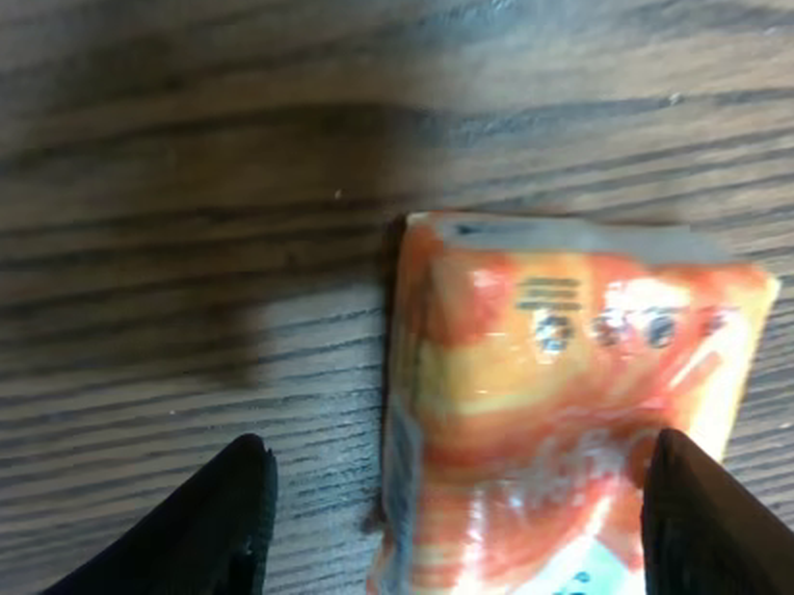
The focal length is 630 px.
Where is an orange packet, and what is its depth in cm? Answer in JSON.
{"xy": [579, 326], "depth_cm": 8.9}
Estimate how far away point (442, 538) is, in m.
0.099
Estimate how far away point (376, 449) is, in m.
0.118
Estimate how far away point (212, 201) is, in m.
0.099
